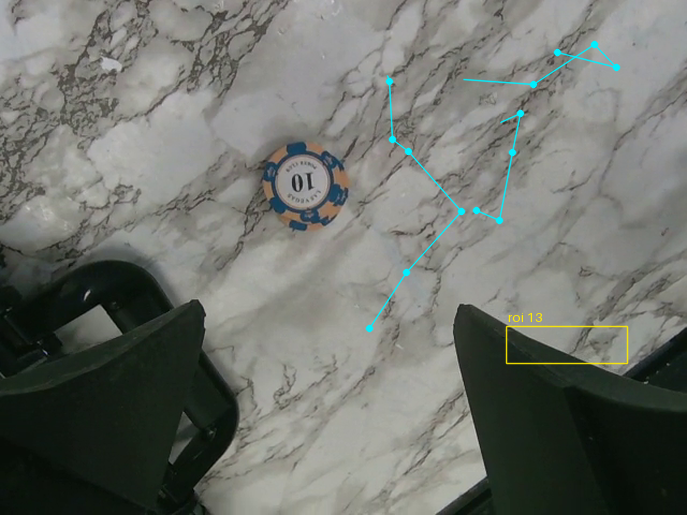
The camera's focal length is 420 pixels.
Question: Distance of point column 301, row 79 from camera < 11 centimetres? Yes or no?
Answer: no

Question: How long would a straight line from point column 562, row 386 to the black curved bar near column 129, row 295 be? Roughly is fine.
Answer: 19 centimetres

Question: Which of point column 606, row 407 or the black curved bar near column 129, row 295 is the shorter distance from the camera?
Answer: point column 606, row 407

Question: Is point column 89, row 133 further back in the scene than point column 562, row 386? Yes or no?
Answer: yes

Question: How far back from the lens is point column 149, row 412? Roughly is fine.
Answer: 11 centimetres

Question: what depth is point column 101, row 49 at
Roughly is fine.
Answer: 18 centimetres

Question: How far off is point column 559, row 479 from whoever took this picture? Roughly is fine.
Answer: 8 centimetres

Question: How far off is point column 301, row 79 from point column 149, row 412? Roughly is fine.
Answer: 17 centimetres

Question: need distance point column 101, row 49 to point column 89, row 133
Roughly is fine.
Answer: 4 centimetres

